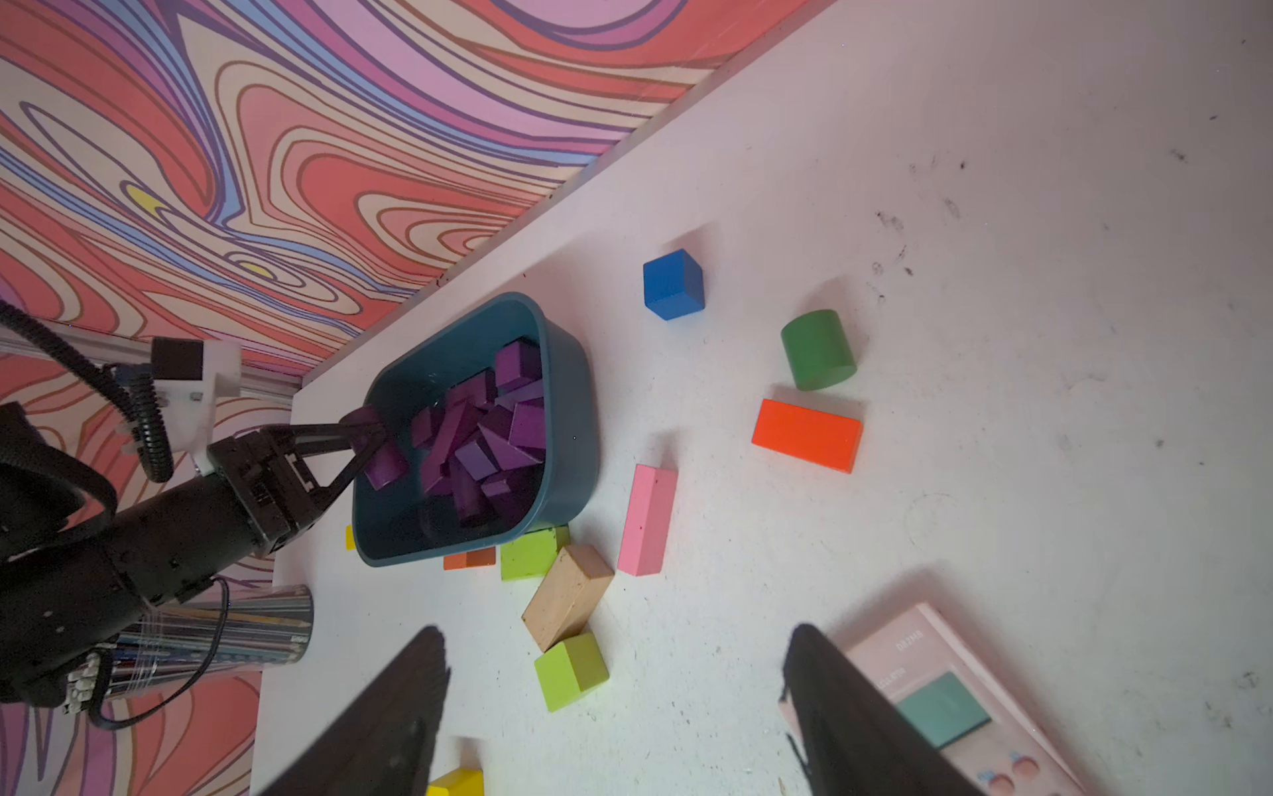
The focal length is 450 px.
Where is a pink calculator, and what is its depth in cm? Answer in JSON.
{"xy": [917, 661], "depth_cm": 19.0}
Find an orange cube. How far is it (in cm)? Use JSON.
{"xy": [819, 438], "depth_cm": 23.3}
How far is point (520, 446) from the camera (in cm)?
33.7
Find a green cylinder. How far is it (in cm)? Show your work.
Pixel: (815, 341)
Opposite edges: (805, 314), (829, 385)
Size in the image = √((829 - 805)² + (385 - 314)²) = 75 px
Actual size ≈ 3.7 cm
Distance from the camera = focal length × actual size / size in the image = 450 × 3.7 / 75 = 22.2 cm
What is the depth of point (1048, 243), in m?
0.204
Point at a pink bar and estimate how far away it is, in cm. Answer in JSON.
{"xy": [643, 548], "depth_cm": 26.7}
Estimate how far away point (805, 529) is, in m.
0.241
